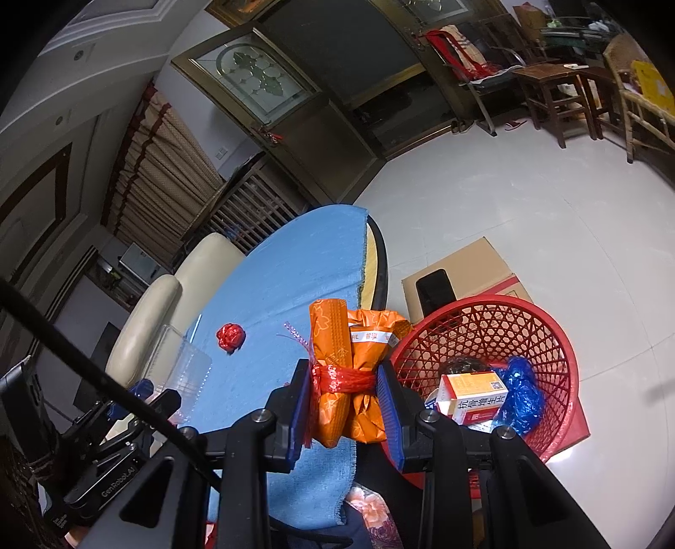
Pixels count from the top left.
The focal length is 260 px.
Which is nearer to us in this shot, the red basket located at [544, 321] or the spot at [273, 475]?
the red basket located at [544, 321]

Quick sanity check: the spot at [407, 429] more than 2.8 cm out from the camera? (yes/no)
yes

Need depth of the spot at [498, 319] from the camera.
31 cm

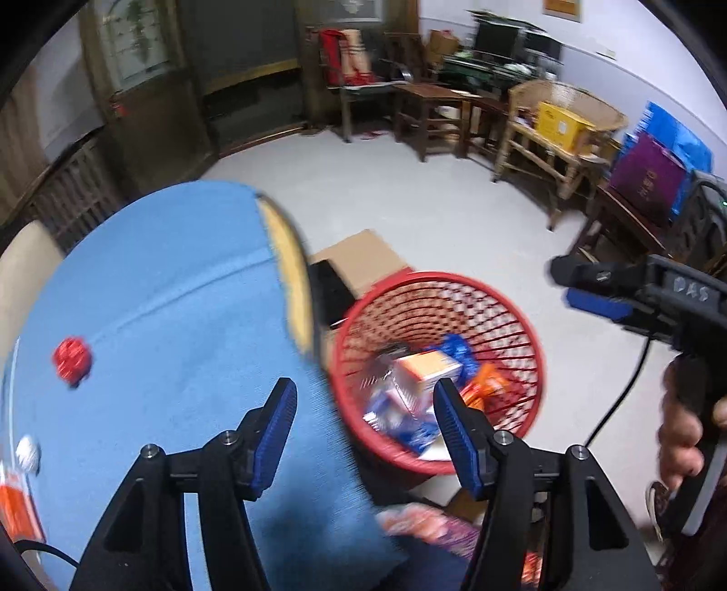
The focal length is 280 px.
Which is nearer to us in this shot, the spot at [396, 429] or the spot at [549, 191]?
the spot at [396, 429]

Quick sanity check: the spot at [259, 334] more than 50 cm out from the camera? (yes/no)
no

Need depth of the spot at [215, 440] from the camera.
7 cm

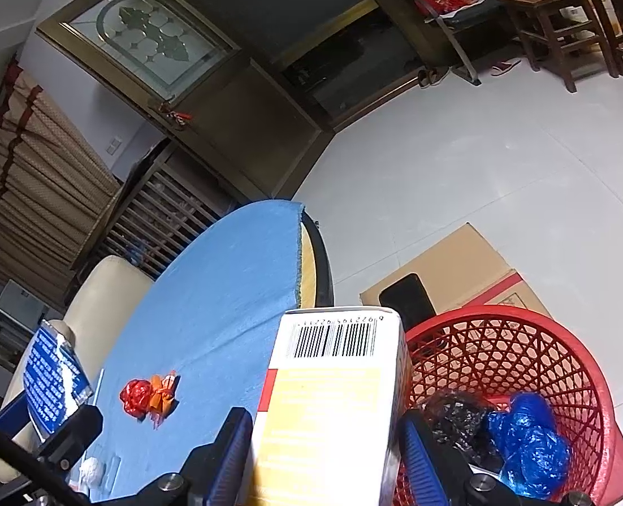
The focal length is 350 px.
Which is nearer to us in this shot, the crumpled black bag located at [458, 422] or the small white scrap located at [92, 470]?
the crumpled black bag

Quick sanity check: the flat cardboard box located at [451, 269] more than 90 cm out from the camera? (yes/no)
no

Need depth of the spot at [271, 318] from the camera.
41 cm

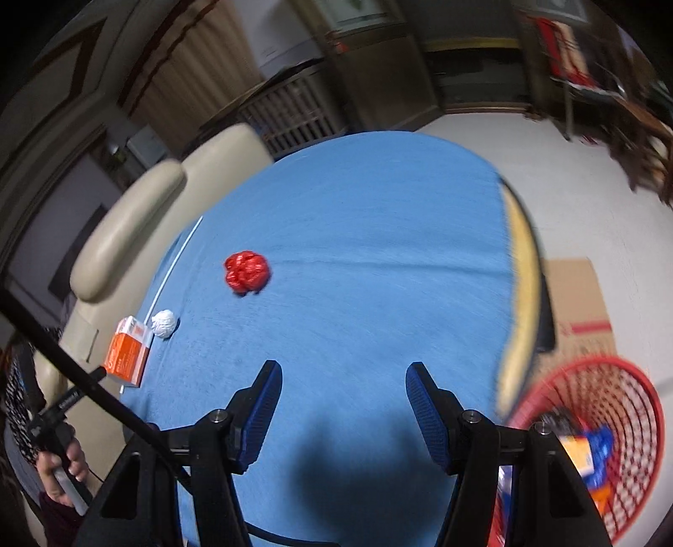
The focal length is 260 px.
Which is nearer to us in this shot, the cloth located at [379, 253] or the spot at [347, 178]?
the cloth located at [379, 253]

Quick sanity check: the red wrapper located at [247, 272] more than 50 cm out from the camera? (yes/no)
no

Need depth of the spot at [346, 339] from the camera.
26 cm

